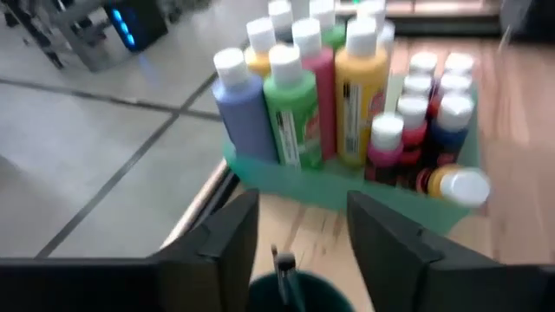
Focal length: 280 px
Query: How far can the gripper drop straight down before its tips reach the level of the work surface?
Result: 18.2 cm
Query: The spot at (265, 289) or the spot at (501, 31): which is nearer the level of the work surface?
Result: the spot at (501, 31)
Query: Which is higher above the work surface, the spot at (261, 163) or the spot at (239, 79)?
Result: the spot at (239, 79)
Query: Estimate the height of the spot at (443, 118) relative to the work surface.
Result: 8.8 cm
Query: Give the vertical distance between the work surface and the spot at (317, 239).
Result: 0.0 cm
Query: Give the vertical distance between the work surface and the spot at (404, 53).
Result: 0.0 cm
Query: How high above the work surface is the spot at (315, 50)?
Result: 14.4 cm
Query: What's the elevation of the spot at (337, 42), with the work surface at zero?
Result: 13.6 cm
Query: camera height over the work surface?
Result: 27.6 cm
